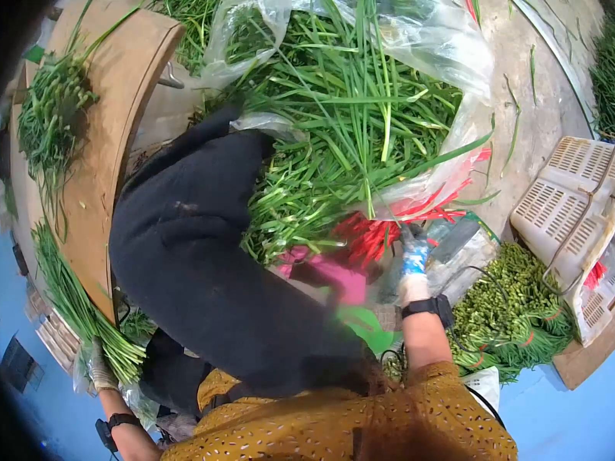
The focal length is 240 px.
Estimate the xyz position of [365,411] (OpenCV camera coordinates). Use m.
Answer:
(0.039, 0.138, 0.137)

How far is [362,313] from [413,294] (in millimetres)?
108

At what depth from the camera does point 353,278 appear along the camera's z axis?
2.058 ft

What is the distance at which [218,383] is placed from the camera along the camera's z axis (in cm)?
27.0

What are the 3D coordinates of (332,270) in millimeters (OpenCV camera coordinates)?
(66, 104, 612)

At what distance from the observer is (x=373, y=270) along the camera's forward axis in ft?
2.145

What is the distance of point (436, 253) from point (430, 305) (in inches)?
11.82

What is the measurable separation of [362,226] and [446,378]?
17.61 inches

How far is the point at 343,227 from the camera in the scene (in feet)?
2.006

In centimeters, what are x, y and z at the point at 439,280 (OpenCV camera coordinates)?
(41.4, 16.0, 65.6)

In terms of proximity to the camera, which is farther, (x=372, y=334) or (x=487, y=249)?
(x=487, y=249)

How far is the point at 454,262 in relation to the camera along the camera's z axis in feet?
2.039

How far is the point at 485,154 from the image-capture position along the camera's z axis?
1.535 ft

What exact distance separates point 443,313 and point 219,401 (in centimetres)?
41.5

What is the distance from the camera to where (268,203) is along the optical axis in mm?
385

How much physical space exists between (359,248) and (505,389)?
973 mm

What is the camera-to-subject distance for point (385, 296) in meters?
0.698

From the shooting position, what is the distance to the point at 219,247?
230 mm

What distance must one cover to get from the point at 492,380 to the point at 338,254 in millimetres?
684
